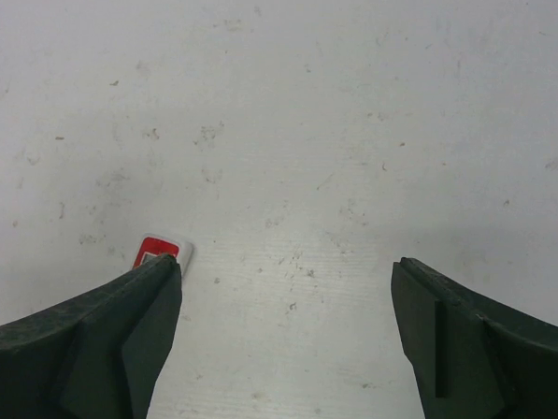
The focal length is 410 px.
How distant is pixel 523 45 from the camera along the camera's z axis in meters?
0.39

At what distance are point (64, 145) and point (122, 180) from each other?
100 mm

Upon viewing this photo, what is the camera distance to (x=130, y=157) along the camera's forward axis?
45.9 cm

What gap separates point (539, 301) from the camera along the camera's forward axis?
12.51 inches

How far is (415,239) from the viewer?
357 mm

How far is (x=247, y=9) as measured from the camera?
48.4 cm

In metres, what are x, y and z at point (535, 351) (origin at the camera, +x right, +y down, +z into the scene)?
(0.041, 0.023, 0.063)

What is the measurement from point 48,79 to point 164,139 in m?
0.20

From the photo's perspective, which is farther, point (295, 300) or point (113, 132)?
point (113, 132)

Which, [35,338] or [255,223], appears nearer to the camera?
[35,338]

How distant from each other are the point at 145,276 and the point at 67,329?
0.04m

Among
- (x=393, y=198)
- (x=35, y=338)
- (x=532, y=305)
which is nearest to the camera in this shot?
(x=35, y=338)

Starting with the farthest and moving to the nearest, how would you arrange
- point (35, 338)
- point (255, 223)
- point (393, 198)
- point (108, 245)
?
point (108, 245)
point (255, 223)
point (393, 198)
point (35, 338)

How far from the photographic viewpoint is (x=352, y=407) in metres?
0.33

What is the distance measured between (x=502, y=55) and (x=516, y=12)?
54mm

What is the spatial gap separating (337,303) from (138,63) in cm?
37.1

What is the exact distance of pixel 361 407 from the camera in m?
0.33

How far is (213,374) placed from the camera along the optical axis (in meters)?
0.36

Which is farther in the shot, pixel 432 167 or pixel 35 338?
pixel 432 167

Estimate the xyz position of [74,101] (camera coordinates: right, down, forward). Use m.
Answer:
(-0.251, -0.132, 0.505)

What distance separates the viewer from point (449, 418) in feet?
0.32

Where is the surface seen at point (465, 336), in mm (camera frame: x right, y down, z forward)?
(41, 28, 88)

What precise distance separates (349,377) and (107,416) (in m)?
0.28
